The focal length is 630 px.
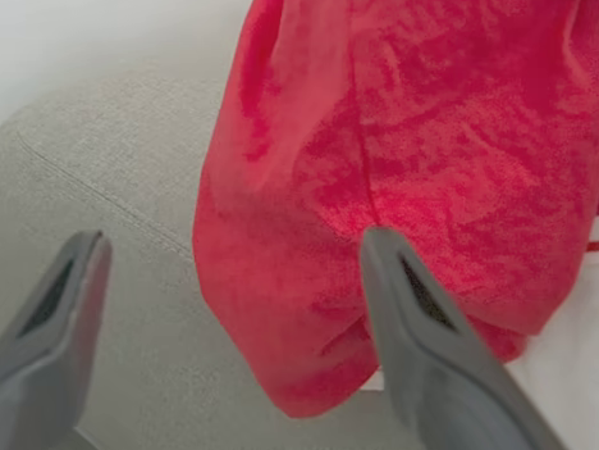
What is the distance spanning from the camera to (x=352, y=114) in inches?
7.74

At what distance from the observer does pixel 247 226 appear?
22.9cm

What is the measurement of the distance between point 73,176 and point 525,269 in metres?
0.343

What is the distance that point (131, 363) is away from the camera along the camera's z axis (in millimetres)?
434

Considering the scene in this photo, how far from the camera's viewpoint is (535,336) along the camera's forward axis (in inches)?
9.06

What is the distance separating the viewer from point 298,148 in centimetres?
20.4

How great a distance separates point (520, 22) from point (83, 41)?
73.8 cm

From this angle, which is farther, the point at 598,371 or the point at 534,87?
the point at 598,371

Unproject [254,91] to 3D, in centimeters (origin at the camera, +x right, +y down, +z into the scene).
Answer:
(-1.7, -5.1, 23.6)

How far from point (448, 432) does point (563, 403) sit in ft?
0.554

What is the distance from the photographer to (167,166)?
1.471 feet

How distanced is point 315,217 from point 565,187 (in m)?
0.074

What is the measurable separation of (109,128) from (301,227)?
307 mm

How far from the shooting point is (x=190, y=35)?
1.007m

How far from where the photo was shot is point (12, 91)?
740 mm

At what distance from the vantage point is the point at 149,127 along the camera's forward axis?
475 mm

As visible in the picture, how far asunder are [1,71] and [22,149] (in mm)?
311

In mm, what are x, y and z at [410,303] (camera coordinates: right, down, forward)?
(15, 11, 91)

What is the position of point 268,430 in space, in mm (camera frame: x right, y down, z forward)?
(-19, 126, 392)
